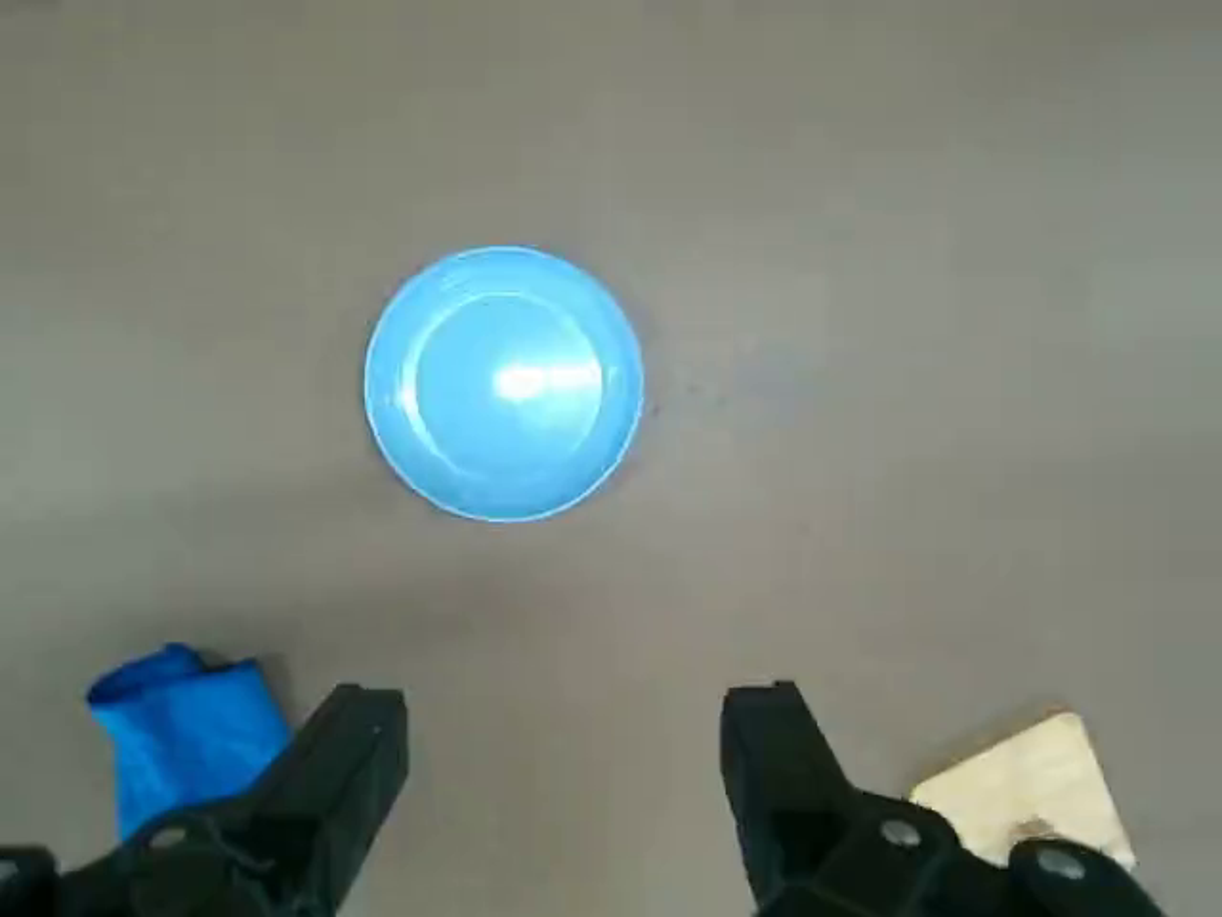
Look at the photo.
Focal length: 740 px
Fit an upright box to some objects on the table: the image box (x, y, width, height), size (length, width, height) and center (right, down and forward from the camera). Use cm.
1. blue plate: [365, 246, 278, 276], [19.3, 19.2, 1.9], [-7.6, -5.3, 54.2] cm

